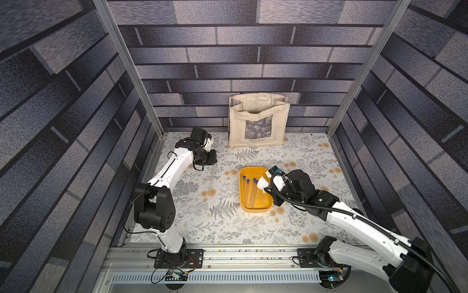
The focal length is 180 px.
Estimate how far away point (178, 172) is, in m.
0.543
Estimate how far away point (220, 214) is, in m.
0.880
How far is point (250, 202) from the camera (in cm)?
90.4
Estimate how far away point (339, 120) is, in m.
1.160
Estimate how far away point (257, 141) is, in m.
1.121
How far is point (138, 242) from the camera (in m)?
0.800
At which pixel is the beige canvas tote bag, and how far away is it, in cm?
(255, 119), 94.9 cm
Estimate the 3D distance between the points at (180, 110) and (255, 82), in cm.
50.1
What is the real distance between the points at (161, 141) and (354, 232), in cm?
116.2
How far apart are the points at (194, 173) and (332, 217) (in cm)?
73.1
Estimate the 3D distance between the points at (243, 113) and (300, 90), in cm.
39.1
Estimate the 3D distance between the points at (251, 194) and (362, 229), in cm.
52.8
